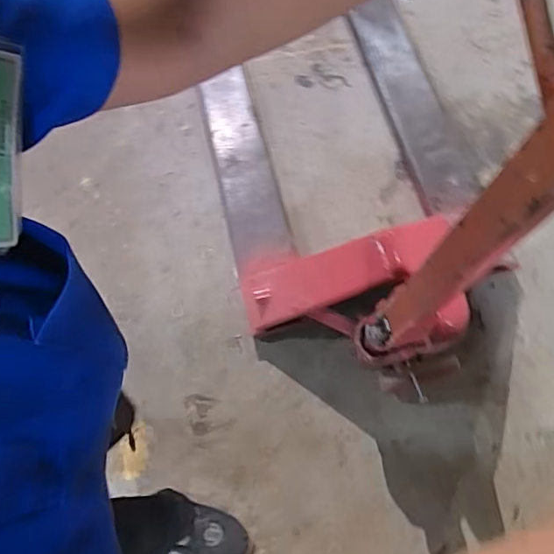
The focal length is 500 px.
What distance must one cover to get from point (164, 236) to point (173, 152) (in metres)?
0.232

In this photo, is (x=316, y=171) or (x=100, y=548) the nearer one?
(x=100, y=548)

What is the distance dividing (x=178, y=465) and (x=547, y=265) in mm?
1017

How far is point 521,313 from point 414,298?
2.500 ft

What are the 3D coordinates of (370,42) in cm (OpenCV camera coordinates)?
(28.3, -70.0, 139.0)

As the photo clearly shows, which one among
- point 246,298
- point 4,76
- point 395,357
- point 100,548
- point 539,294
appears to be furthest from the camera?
point 539,294

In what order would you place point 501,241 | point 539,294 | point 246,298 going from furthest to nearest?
point 539,294
point 246,298
point 501,241

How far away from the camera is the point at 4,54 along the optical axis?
21.1 centimetres

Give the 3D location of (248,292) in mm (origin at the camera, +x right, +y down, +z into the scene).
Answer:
(-65, 27, 1178)

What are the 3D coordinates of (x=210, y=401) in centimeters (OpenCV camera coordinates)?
(-14.8, 26.4, 120.2)

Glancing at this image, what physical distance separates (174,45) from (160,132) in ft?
3.633

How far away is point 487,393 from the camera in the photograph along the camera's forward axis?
119.8cm

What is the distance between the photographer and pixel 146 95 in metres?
0.298

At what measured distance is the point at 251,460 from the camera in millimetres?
1178

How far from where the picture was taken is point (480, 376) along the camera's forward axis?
1228 millimetres

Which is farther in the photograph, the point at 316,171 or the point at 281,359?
the point at 316,171

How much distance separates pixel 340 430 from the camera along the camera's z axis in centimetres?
119.4

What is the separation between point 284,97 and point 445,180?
1.704 feet

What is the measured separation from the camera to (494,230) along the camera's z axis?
1.487 feet

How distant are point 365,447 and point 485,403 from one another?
0.282 metres

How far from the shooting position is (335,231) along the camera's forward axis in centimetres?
132.2

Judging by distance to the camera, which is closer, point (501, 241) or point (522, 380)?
point (501, 241)

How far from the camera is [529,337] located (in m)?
1.310
